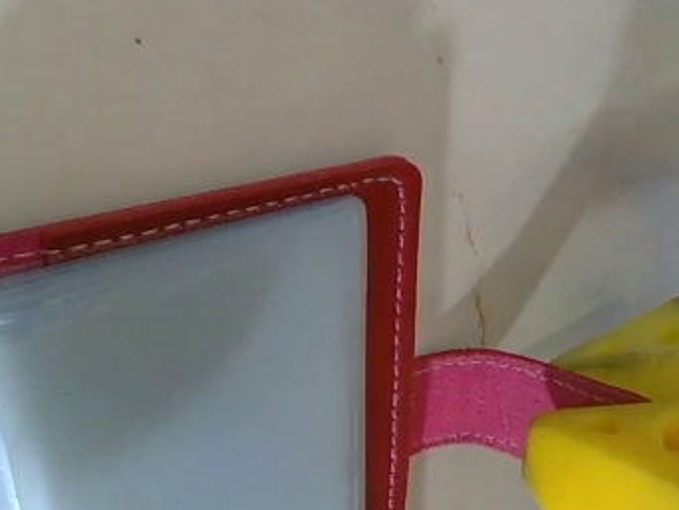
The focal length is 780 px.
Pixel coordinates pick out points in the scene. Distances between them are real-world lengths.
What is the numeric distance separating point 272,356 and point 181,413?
1.5 centimetres

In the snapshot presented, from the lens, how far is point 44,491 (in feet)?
0.31

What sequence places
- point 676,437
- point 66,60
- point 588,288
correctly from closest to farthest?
point 66,60, point 676,437, point 588,288

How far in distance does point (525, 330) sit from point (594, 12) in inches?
2.53

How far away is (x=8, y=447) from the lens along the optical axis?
89 mm

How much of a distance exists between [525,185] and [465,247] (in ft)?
0.06

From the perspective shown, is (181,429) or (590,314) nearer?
(181,429)

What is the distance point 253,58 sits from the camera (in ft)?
0.34

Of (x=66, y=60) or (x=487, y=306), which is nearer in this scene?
(x=66, y=60)

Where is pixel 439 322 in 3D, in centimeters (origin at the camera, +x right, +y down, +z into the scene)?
(1.9, 1.3, 14.6)

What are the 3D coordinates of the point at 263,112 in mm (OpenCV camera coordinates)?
(-10, -19, 108)

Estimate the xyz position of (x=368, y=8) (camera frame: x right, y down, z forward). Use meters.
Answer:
(0.004, -0.035, 0.113)

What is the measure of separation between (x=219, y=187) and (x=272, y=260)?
12 mm

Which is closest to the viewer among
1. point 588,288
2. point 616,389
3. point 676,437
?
point 676,437

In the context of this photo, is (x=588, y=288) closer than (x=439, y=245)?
No

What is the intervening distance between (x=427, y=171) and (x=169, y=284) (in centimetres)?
5.3

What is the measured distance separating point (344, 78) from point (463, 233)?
4.1cm

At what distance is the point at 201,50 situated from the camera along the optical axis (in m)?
0.10

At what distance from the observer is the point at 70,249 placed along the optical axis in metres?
0.09

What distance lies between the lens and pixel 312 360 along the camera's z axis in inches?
4.58

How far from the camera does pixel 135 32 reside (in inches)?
3.67

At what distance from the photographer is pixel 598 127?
6.22 inches

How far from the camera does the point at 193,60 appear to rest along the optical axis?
99 mm
